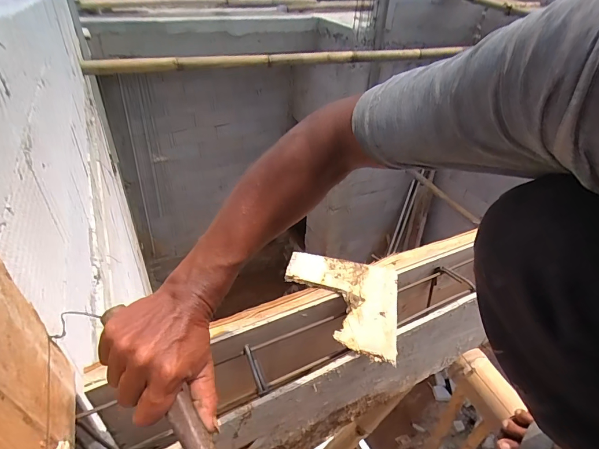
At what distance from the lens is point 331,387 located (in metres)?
0.555

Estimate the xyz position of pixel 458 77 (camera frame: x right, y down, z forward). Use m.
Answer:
(0.116, -0.107, 0.259)

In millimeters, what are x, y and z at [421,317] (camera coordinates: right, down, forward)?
(207, 158, 599)

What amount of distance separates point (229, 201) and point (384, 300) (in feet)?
1.201

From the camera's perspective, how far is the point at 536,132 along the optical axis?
22.6 centimetres

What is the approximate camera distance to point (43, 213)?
0.570m

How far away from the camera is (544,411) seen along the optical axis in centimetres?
36.0

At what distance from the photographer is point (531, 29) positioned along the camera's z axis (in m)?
0.220

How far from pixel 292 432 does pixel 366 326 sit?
8.26 inches

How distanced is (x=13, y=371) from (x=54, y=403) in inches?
3.62

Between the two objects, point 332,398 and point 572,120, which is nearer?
point 572,120

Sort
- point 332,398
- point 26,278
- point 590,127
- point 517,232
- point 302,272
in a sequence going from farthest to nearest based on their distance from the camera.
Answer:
1. point 302,272
2. point 332,398
3. point 26,278
4. point 517,232
5. point 590,127

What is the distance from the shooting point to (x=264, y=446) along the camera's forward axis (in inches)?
21.52

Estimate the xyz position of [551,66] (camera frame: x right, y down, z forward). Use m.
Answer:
(0.146, -0.091, 0.205)

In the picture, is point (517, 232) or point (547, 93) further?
point (517, 232)

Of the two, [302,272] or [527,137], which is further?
[302,272]

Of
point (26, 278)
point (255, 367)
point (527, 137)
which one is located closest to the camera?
point (527, 137)

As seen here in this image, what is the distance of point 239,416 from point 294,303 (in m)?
0.195

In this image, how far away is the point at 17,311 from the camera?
1.179ft

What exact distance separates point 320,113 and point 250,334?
0.365 m

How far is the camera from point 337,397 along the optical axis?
587 millimetres

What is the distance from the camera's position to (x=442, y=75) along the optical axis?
27.7 cm

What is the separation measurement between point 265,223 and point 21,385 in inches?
10.63
